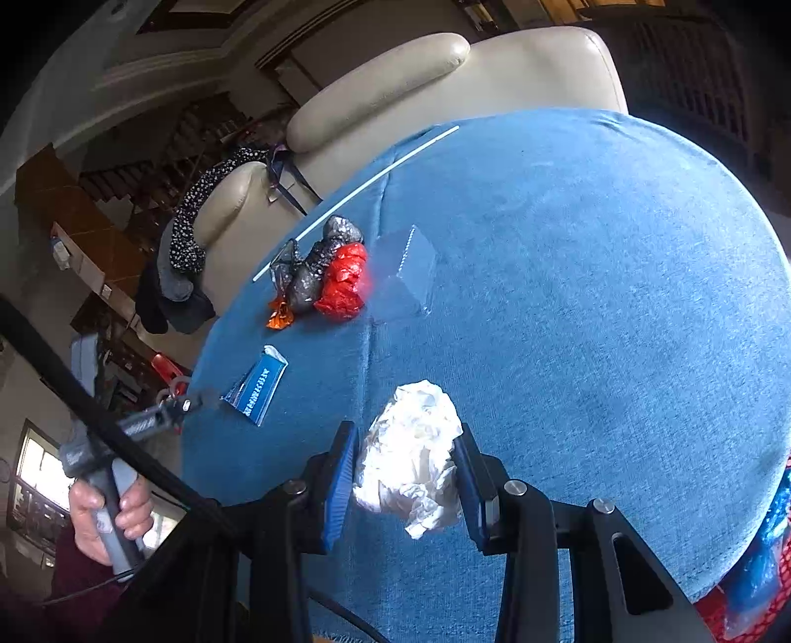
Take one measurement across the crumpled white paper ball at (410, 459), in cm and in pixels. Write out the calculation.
Physical span ~ 3.1 cm
Edges: (358, 458), (451, 460)
Span in the image = sqrt((451 - 358)**2 + (460 - 458)**2) = 93 px
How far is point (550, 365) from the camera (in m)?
0.161
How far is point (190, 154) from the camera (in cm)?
245.7
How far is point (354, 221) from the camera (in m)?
0.472
